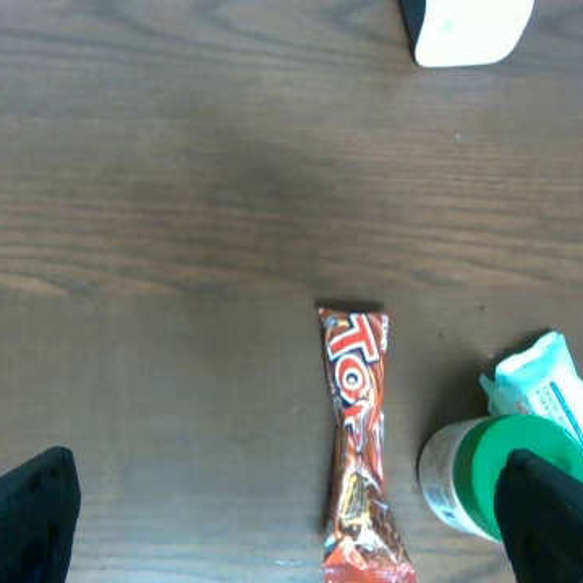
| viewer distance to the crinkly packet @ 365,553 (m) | 0.292 |
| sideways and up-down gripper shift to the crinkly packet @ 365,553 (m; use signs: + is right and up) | (0.046, -0.187) |
